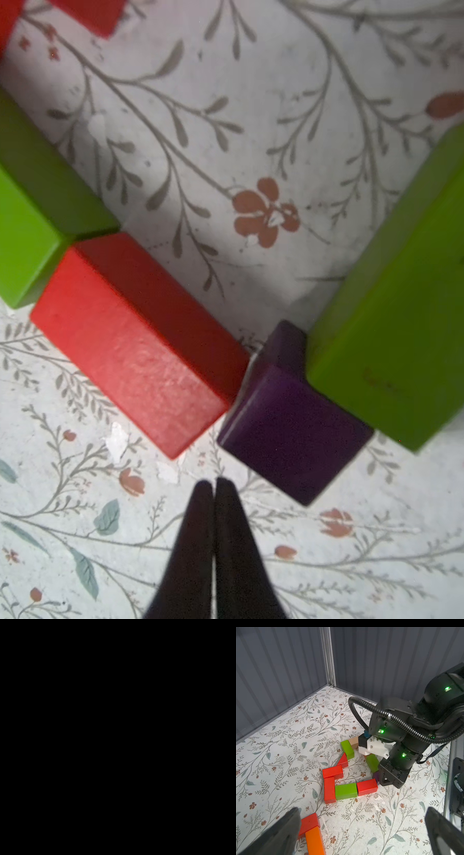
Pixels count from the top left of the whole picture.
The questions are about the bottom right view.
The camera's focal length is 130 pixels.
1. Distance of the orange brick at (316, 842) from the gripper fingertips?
About 26.2 cm.
